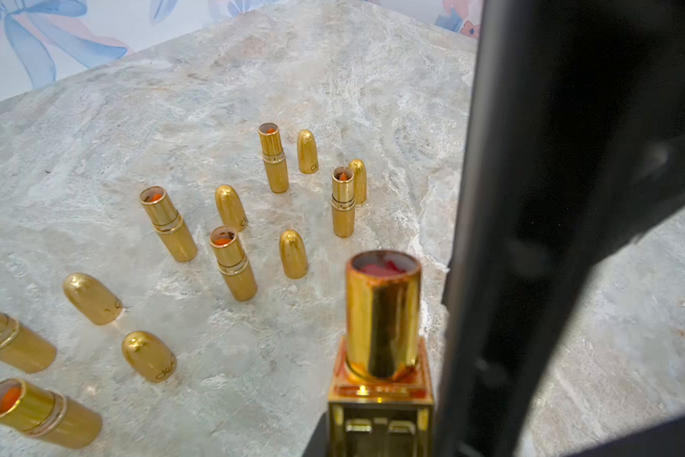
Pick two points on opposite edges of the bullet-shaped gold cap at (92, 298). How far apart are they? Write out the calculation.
Real span ≈ 3.9 cm
Opposite edges: (68, 276), (115, 319)
Span in pixels = sqrt((115 - 68)^2 + (319 - 276)^2) = 64 px
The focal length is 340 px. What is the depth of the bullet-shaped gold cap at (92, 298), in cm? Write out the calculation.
Distance from the camera = focal length * real span / span in pixels = 340 * 3.9 / 64 = 20.7 cm
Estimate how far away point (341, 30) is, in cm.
54.4
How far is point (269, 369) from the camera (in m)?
0.219
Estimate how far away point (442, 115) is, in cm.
41.5
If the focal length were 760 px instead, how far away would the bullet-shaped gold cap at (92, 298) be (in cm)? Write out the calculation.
Distance from the camera = focal length * real span / span in pixels = 760 * 3.9 / 64 = 46.3 cm
